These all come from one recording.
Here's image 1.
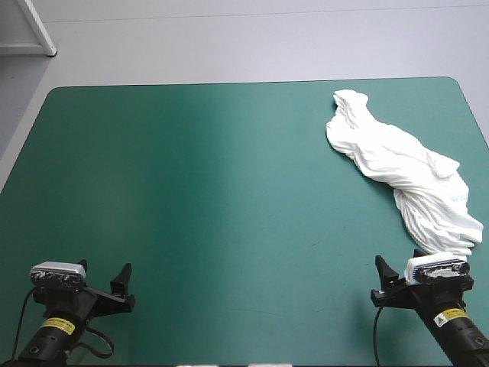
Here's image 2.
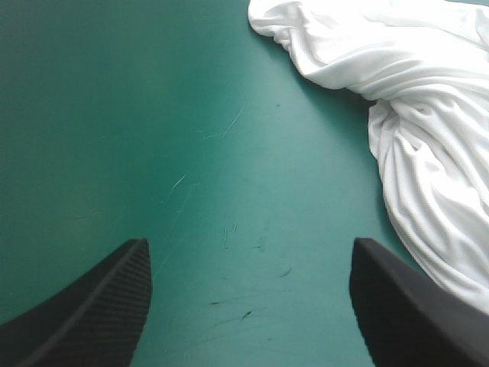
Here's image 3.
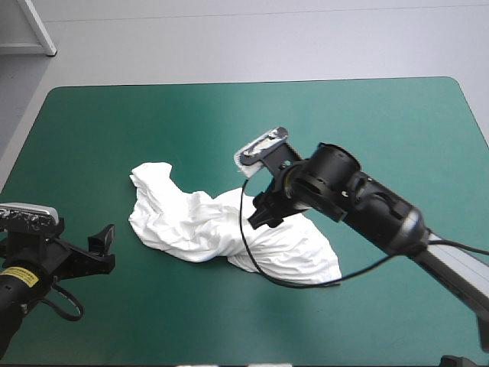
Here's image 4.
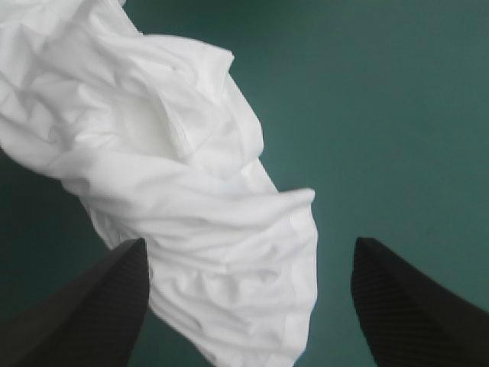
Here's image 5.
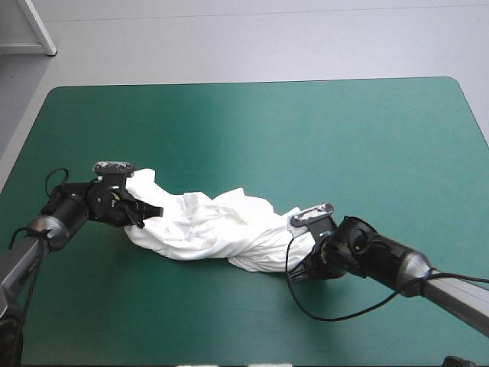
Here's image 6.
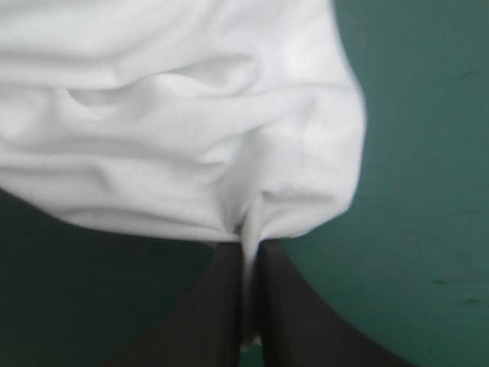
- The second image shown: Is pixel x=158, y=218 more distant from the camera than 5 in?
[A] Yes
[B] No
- [A] Yes
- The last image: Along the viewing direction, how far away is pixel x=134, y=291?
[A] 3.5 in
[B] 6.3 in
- [B] 6.3 in
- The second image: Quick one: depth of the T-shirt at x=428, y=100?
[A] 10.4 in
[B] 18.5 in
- [A] 10.4 in
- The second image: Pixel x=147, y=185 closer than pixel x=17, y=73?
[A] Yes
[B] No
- [A] Yes
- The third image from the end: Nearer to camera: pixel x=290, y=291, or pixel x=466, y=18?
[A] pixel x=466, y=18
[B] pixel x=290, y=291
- [B] pixel x=290, y=291
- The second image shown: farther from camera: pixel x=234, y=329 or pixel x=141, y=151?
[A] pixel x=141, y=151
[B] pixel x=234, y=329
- [A] pixel x=141, y=151
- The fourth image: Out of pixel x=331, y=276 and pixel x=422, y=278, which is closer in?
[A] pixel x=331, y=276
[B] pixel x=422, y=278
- [B] pixel x=422, y=278
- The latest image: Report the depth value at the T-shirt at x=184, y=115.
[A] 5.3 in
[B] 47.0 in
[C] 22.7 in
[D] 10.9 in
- [A] 5.3 in
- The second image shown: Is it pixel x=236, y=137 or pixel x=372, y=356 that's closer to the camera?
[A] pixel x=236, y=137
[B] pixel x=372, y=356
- [B] pixel x=372, y=356
